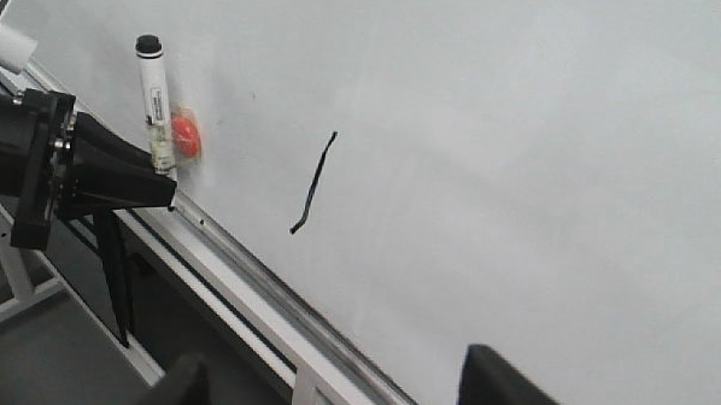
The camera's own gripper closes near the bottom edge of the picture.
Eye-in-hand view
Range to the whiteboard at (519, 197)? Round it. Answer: 0.23m
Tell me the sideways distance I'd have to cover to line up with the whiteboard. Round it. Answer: 0.07m to the right
